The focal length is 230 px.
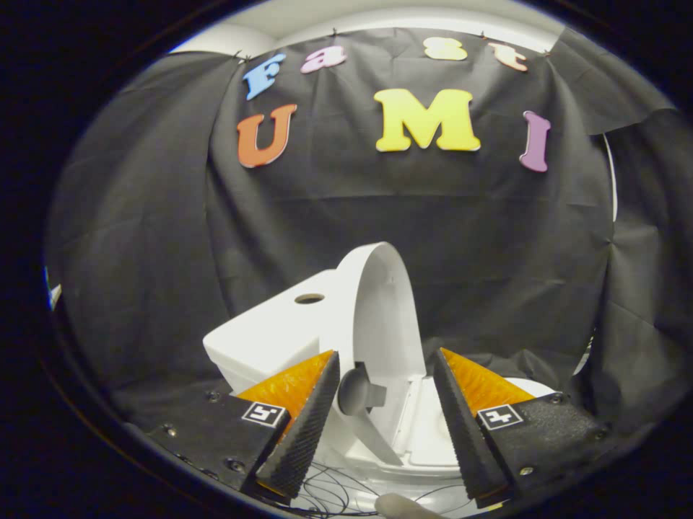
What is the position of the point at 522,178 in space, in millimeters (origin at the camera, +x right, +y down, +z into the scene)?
(586, -335, 584)

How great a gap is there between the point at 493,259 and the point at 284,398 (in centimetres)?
80.7

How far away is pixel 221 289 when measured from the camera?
97.7cm

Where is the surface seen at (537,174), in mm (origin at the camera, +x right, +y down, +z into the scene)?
(648, -362, 556)

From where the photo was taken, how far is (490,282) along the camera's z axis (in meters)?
0.71

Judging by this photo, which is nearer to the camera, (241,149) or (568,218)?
(568,218)

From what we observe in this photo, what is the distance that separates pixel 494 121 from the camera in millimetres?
568

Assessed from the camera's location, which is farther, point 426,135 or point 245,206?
point 245,206

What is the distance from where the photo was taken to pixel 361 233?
782mm

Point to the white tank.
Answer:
[271, 338]

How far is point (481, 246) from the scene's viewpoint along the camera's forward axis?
0.69 metres

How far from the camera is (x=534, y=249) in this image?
62.5 cm

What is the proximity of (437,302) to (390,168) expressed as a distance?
561mm

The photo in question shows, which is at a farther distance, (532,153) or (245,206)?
(245,206)

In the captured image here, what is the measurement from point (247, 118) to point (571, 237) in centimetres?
142.5

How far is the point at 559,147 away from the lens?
47.0 centimetres

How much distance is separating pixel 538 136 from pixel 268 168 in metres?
1.05

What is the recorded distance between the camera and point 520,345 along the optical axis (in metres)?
0.66
